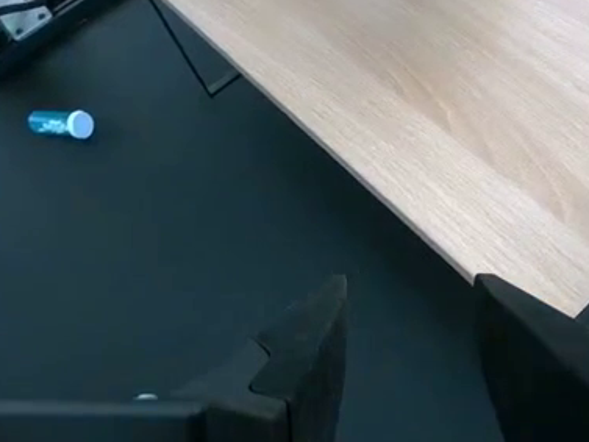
Prompt: Estimate depth: point (435, 406).
Response: Approximately 33.1 cm

Prompt: Please determine how far apart point (177, 366) and point (271, 366) are.
Response: Approximately 35.7 cm

Prompt: How far off is point (477, 386) from whoever took this picture?
Response: Approximately 32.8 cm

Prompt: Work out which of point (271, 366) and point (364, 191) is closer to the camera.
Response: Point (271, 366)

Prompt: Point (177, 366) is how far from the camera?
Response: Approximately 40.1 cm

Prompt: Looking from the camera, how much further away is point (147, 8) than point (375, 431)?
Response: Approximately 28.8 cm

